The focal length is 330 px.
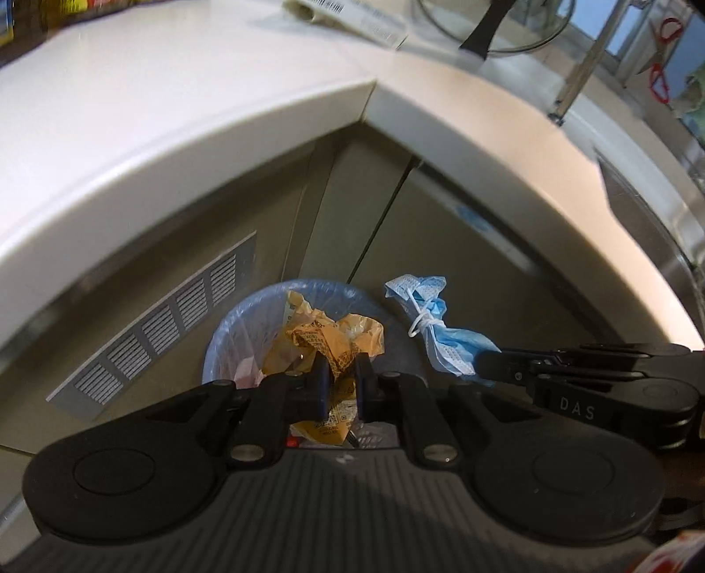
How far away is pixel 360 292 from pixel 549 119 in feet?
1.24

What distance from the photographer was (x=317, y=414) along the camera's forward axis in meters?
0.10

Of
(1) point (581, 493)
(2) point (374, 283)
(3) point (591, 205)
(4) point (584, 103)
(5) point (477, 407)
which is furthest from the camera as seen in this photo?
(4) point (584, 103)

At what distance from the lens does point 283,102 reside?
0.16 meters

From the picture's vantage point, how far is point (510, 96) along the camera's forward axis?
34.9cm

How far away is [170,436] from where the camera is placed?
0.199 ft

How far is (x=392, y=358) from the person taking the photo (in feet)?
1.28

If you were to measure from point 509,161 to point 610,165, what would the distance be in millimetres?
523

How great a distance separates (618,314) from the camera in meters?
0.19

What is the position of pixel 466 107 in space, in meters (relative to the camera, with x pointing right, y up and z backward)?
(0.107, 0.150, -0.243)

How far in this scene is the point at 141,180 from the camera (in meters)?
0.11

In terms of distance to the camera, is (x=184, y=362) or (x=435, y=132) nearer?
(x=435, y=132)

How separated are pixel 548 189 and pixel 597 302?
9.6 centimetres

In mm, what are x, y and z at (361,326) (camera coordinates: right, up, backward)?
(10, -24, -171)

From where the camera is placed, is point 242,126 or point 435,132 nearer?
point 242,126

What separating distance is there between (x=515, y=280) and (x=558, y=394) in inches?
5.88

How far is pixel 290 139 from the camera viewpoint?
183 mm

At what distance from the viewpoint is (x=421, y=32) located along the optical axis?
45.8 centimetres

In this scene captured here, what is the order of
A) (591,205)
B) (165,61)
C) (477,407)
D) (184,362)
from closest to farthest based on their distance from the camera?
(477,407) < (165,61) < (591,205) < (184,362)

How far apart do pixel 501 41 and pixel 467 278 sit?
62.9 centimetres

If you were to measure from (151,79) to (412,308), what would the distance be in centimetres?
23.5

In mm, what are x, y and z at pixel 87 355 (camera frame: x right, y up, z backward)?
(-175, -51, -170)

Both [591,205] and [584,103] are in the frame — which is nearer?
[591,205]
